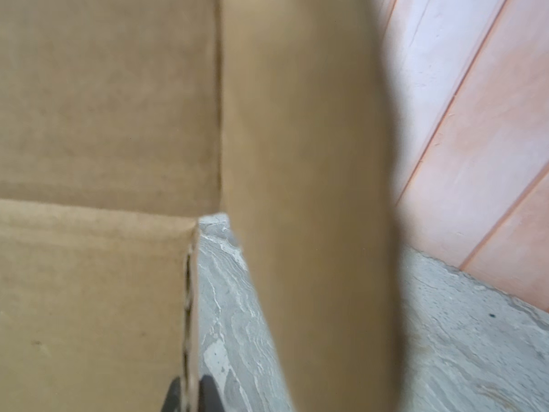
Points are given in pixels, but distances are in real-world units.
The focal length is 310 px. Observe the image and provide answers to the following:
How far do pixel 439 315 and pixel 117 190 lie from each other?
0.312m

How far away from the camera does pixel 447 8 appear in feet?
0.873

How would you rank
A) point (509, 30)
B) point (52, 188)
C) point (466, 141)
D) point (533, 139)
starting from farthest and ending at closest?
point (466, 141) > point (533, 139) > point (509, 30) > point (52, 188)

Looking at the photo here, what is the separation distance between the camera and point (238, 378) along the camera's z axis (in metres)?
0.236

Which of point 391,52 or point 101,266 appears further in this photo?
point 391,52

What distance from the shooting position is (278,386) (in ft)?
0.783

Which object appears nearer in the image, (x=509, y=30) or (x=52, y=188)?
(x=52, y=188)

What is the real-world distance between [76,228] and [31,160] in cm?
1.7

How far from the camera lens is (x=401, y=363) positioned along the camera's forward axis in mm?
271

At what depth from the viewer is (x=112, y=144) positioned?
5.6 cm

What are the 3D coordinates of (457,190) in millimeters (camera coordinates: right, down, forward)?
(151, -12, 321)

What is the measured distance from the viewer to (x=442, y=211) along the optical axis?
336 millimetres

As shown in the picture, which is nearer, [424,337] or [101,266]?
[101,266]

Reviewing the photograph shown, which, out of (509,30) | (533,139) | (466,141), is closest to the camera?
(509,30)

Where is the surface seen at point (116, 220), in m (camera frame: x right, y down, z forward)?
(-0.036, 0.003, 0.063)

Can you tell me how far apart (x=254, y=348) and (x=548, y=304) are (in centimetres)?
25.2

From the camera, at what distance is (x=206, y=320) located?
26.4 cm

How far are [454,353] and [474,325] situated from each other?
3.5cm

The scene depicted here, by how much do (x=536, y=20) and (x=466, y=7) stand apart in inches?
1.51

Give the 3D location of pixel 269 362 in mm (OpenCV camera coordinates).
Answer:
(-6, 118, 250)

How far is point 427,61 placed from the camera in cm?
28.7

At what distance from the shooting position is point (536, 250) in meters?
0.314
